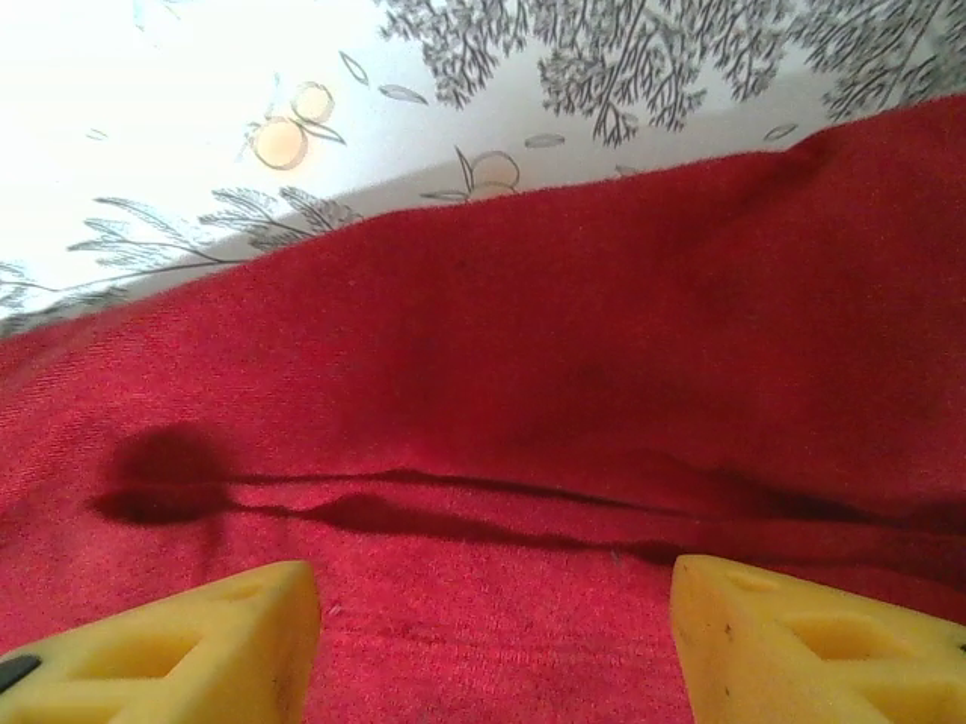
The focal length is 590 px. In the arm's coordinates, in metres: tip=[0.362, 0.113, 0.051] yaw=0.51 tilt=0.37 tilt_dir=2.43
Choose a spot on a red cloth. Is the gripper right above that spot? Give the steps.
Red cloth: at (716, 347)
Where the gripper would land: (509, 527)
Gap right in the picture ≈ 0.039 m
Gap up in the picture ≈ 0.037 m
Picture right, in the arm's axes = (cos(yaw), sin(yaw)) = (cos(0.51), sin(0.51)) = (0.873, 0.488)
Picture up, in the arm's axes = (-sin(yaw), cos(yaw)) = (-0.488, 0.873)
Move = gap right × picture right + gap up × picture up = 0.039 × (0.873, 0.488) + 0.037 × (-0.488, 0.873) = (0.016, 0.051) m
Target = tip + move = (0.362, 0.113) + (0.016, 0.051) = (0.378, 0.164) m
Length of the move = √(0.016² + 0.051²) = 0.053 m
Lined up (within 0.02 m)? 0.053 ≥ 0.02, so no
